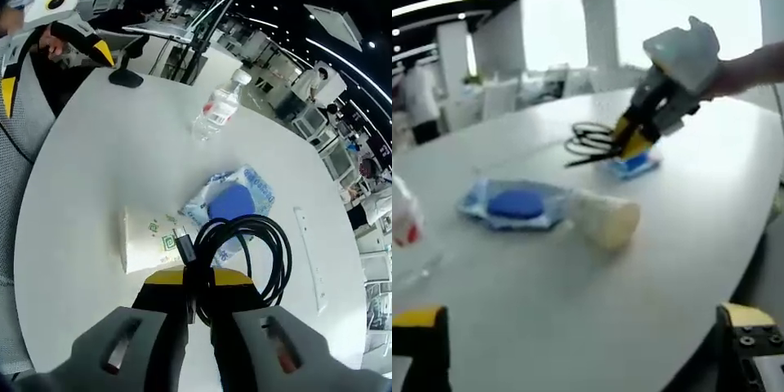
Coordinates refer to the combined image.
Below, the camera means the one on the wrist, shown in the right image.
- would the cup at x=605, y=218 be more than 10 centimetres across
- no
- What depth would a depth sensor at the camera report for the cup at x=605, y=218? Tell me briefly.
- Estimated at 28.0 centimetres.
